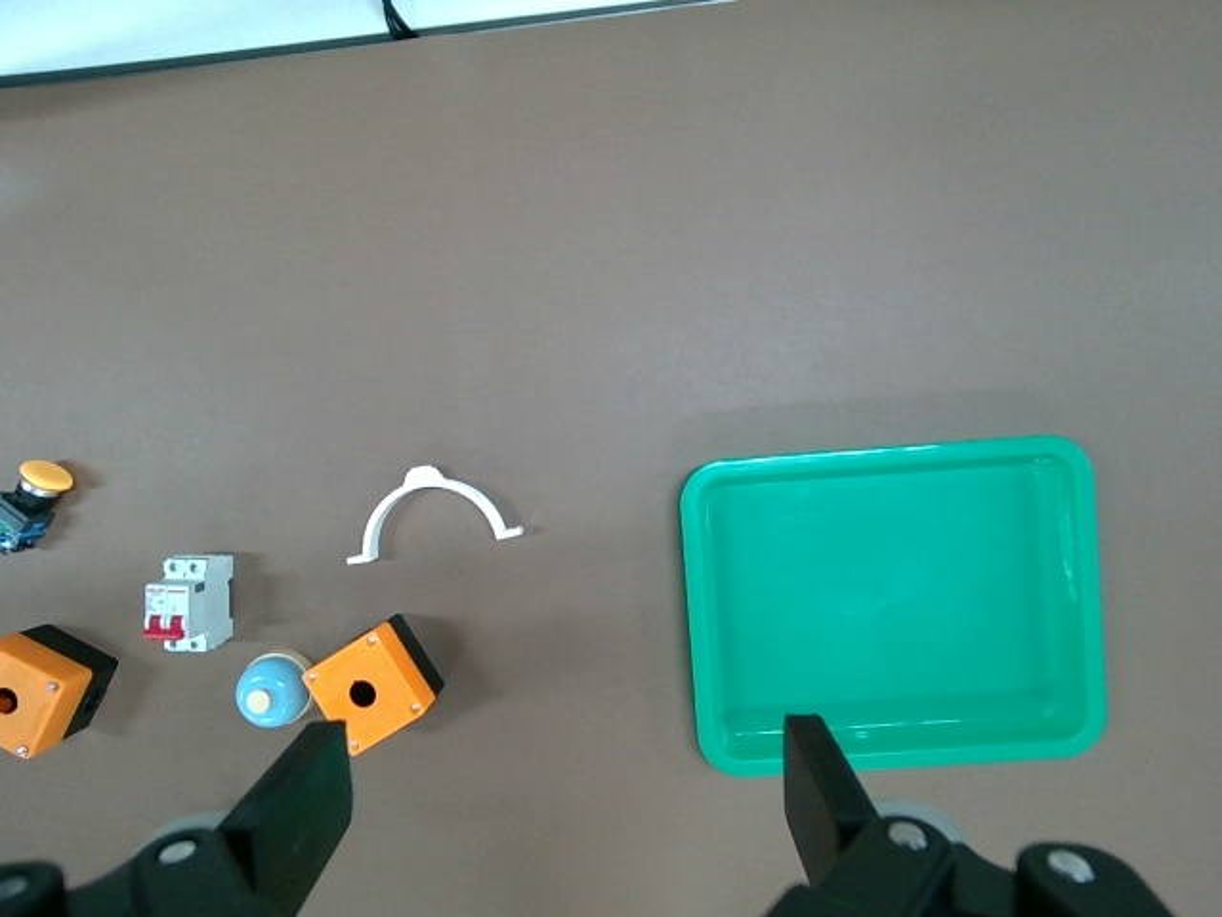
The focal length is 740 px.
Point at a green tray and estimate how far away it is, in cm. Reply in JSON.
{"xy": [902, 593], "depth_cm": 62.1}
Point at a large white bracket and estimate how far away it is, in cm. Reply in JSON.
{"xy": [422, 478], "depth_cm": 62.9}
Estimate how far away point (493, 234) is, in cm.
62.4
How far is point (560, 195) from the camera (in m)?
0.62
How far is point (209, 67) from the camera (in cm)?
62.9
